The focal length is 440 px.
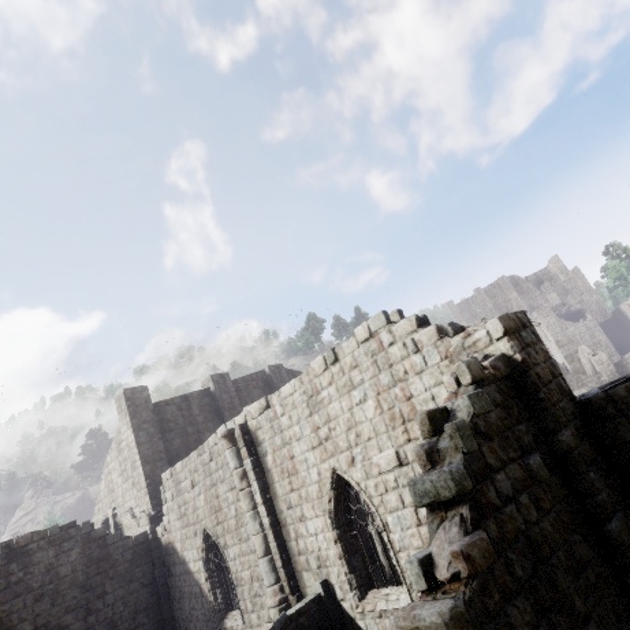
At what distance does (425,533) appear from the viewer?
33.2ft

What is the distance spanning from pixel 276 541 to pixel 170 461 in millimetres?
11697

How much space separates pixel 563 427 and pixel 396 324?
3971mm

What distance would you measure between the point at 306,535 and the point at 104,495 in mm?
18592

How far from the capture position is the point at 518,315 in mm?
8792

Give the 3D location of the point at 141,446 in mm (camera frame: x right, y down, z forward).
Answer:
(-8575, 6430, 22979)

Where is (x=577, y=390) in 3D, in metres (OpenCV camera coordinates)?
(28.36, 8.04, 46.84)

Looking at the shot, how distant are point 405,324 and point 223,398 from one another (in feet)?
62.1

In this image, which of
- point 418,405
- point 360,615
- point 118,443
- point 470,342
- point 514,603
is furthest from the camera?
point 118,443

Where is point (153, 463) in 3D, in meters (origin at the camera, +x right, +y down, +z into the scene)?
(-7.93, 7.28, 22.94)

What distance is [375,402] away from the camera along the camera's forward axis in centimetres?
1098

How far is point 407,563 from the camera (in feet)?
19.0

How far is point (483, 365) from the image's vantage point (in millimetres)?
7839

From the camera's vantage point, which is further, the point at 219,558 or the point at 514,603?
the point at 219,558

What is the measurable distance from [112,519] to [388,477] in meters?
20.0

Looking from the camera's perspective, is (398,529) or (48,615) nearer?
(398,529)

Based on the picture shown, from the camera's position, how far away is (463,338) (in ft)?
28.9

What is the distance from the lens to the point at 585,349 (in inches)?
1959

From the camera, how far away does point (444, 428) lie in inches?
259

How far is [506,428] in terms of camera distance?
7.19 meters

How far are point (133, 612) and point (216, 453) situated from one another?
897cm

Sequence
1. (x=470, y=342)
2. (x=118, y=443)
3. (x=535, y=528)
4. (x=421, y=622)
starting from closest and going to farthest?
(x=421, y=622), (x=535, y=528), (x=470, y=342), (x=118, y=443)

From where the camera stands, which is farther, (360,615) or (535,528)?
(360,615)
